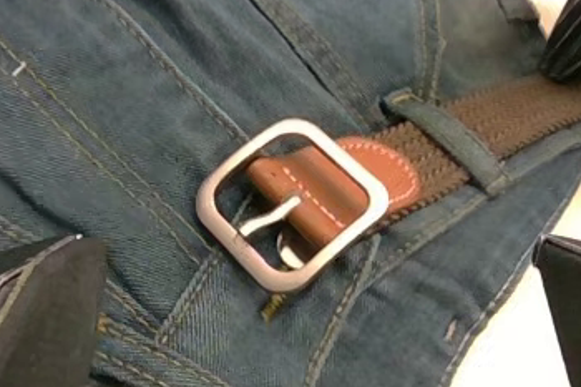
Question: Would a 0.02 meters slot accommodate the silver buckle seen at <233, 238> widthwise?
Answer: no

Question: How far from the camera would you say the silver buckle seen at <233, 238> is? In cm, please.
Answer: 17.0 centimeters

